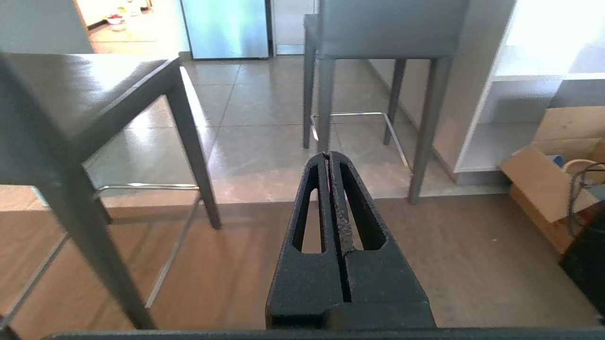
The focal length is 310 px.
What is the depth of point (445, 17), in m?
0.765
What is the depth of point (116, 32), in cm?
318.9
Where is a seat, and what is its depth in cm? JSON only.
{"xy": [74, 96], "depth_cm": 50.4}
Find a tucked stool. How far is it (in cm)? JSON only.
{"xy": [400, 29], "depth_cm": 77.6}
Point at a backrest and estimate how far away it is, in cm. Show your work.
Position in the image: (370, 29)
Edge pixels: (319, 29), (461, 29)
Apparent span = 461 - 319 = 142 px
Real span ≈ 36.6 cm
Distance from the camera = focal length × real span / apparent span = 310 × 36.6 / 142 = 79.9 cm
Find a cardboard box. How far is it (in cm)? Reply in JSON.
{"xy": [570, 132], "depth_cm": 104.4}
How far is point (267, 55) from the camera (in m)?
2.480
